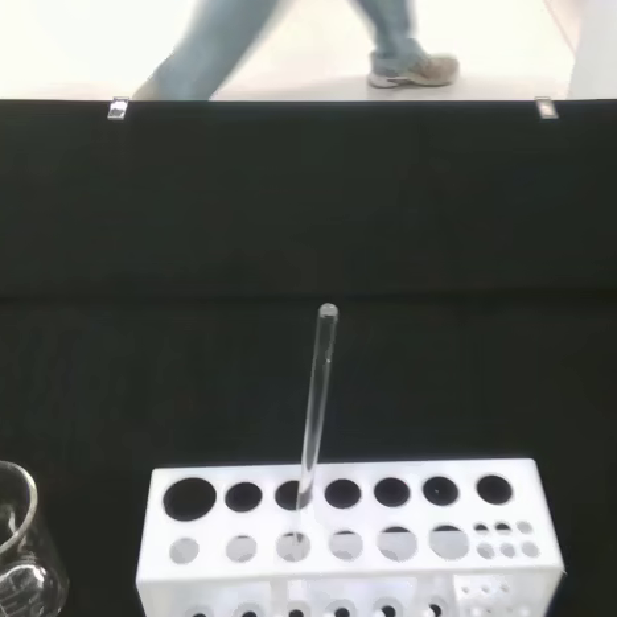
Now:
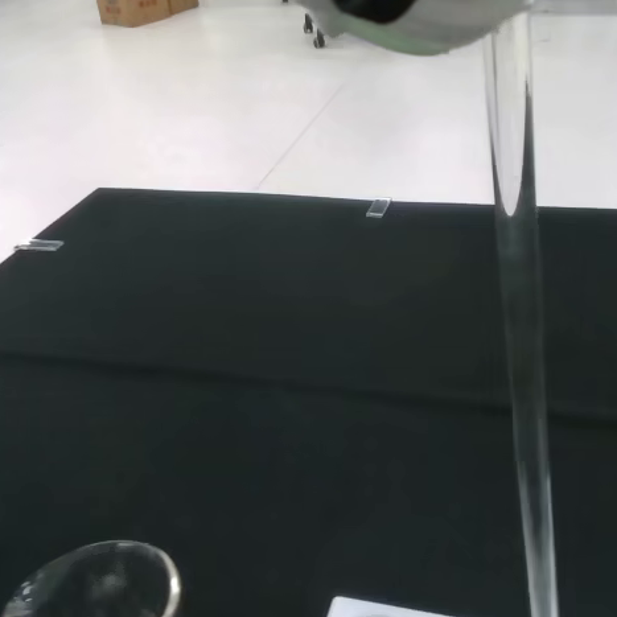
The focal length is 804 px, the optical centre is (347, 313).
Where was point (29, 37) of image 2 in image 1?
out of view
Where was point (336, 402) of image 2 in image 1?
[116, 308]
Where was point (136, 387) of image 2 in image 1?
out of view
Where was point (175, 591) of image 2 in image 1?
[36, 489]
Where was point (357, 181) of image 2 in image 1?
[72, 31]
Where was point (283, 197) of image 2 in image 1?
[19, 100]
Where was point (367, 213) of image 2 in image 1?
[108, 116]
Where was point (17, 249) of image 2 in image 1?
out of view
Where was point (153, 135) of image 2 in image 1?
out of view
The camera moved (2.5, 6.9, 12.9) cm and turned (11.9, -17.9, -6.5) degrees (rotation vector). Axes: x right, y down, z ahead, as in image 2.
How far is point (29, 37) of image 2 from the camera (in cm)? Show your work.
Match in image 1: out of view, so can't triangulate
Depth ≈ 480.6 cm
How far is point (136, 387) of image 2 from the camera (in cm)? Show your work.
Match in image 1: out of view, so can't triangulate
Depth ≈ 61.2 cm
